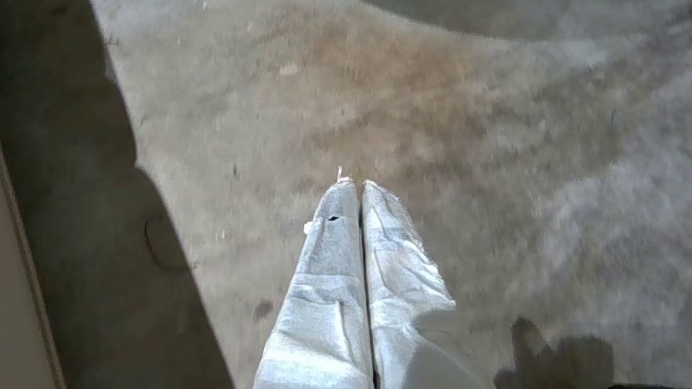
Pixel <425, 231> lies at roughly 66 cm from the camera.
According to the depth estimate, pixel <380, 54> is 75 cm from the camera.
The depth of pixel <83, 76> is 73 cm.
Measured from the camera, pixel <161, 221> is 67 cm away.
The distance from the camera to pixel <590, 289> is 65 cm.
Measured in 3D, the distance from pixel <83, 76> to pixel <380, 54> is 44 cm.
